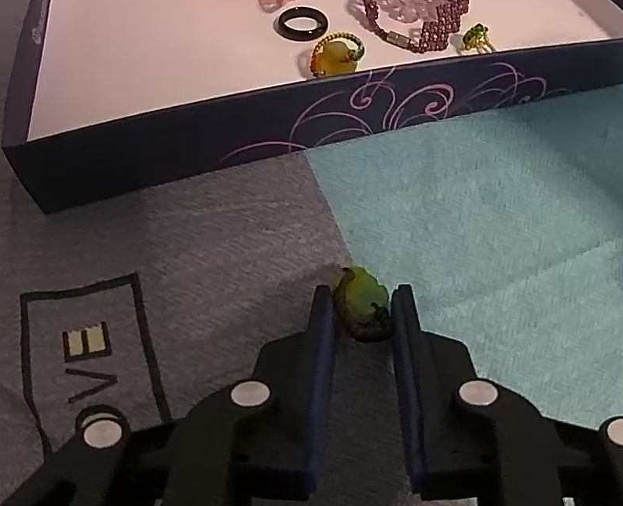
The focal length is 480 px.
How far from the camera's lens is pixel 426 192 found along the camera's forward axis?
15.6 centimetres

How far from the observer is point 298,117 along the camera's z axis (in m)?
0.147

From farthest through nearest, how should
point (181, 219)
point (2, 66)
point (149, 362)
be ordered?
point (2, 66)
point (181, 219)
point (149, 362)

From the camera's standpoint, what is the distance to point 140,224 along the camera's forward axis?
146 mm

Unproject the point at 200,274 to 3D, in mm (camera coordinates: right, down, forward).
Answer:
(-32, 7, 139)

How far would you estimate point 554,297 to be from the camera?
13.7 centimetres

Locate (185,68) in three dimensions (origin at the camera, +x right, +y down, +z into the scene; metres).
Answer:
(-0.052, -0.073, 0.181)

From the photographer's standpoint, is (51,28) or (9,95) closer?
(9,95)

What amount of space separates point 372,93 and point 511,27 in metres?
0.119

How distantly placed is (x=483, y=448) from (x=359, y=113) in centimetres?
11.6

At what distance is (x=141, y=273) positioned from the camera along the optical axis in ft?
0.453

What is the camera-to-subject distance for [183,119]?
0.133 m

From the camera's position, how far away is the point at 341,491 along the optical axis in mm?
109

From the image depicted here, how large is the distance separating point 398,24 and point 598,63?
0.309 ft

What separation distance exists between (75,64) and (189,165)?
8.8 centimetres

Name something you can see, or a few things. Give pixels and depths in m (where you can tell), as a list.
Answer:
- tray [167, 176]: 0.151 m
- green ring [360, 294]

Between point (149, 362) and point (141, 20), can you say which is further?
point (141, 20)

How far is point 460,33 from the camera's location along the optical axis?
203 millimetres
